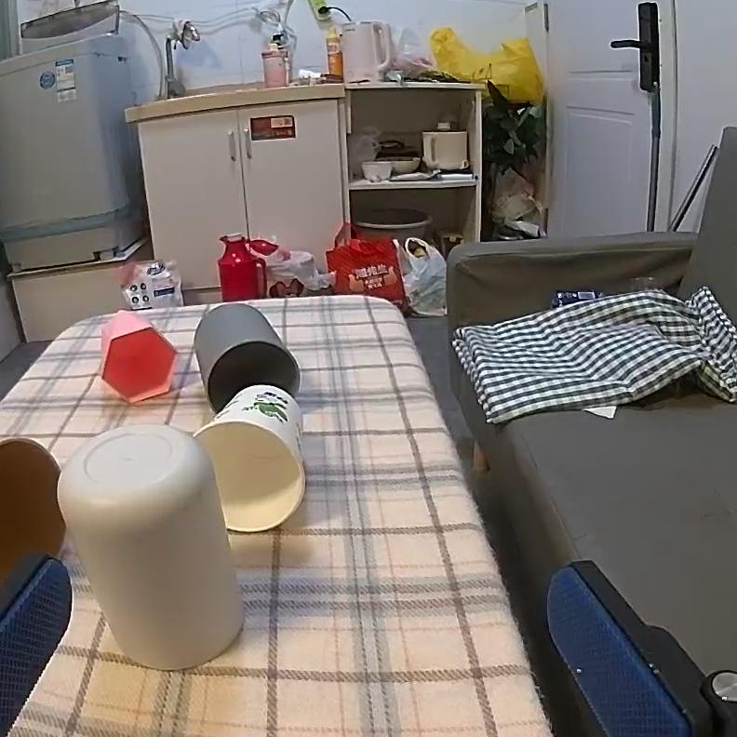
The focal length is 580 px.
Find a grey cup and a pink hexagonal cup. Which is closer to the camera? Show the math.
Grey cup: pixel (237, 346), depth ~ 41.0 cm
Pink hexagonal cup: pixel (139, 359), depth ~ 47.6 cm
Comparison: 41.0 < 47.6
Answer: grey cup
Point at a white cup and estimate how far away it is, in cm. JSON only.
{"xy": [253, 443], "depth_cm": 31.9}
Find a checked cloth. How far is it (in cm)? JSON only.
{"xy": [609, 351], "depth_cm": 85.7}
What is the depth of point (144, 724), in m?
0.22
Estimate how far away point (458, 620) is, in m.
0.27
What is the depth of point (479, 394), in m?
0.89
